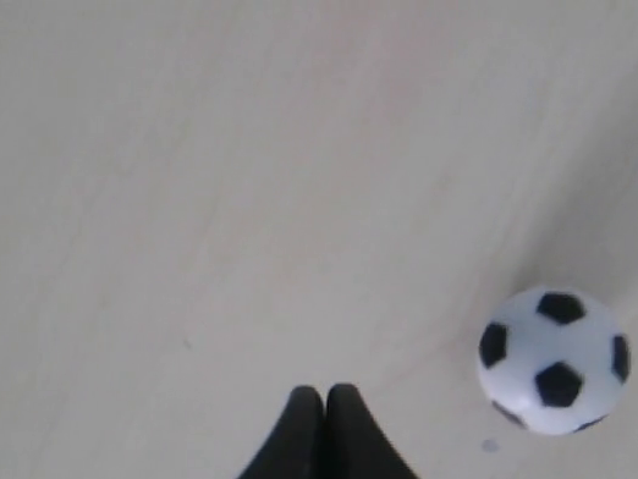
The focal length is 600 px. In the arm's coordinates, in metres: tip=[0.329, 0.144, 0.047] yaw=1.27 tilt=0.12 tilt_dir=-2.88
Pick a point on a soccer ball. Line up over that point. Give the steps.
Soccer ball: at (553, 348)
Where the gripper would land: (337, 331)
Gap right in the image ≈ 0.049 m
Gap up in the image ≈ 0.011 m (as if seen from straight overhead; perspective puts the point's pixel below the landing spot)
Image right, in the arm's axes = (cos(yaw), sin(yaw)) = (cos(1.27), sin(1.27)) = (0.296, 0.955)
Image up, in the arm's axes = (-sin(yaw), cos(yaw)) = (-0.955, 0.296)
Move = gap right × image right + gap up × image up = 0.049 × (0.296, 0.955) + 0.011 × (-0.955, 0.296) = (0.004, 0.050) m
Goal = tip + move = (0.329, 0.144) + (0.004, 0.050) = (0.333, 0.194) m
Distance to move = √(0.004² + 0.050²) = 0.050 m
Already lined up (within 0.02 m)? 0.050 ≥ 0.02, so no
